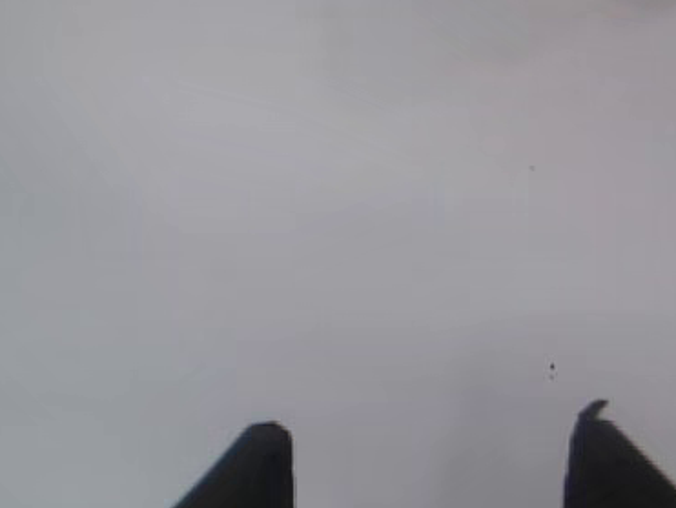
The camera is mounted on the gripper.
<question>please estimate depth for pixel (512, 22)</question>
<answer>11.4 inches</answer>
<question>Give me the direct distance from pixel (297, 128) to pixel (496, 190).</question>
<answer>2.7 inches</answer>
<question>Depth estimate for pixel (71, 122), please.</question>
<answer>11.7 inches</answer>
